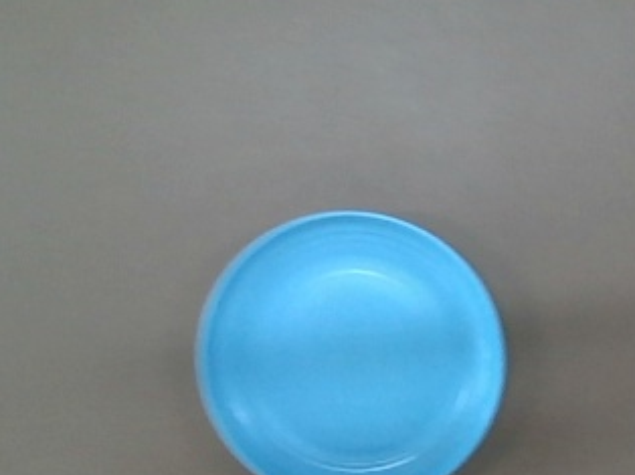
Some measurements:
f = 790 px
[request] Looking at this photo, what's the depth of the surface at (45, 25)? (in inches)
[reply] 21.2 in.
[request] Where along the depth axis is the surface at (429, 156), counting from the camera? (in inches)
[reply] 20.2 in.
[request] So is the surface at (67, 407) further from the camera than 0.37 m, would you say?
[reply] Yes.
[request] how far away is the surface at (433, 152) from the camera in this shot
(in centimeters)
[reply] 51.3 cm.
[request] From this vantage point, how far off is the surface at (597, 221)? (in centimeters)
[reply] 50.2 cm.
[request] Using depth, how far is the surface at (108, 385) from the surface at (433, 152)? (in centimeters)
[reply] 27.1 cm.
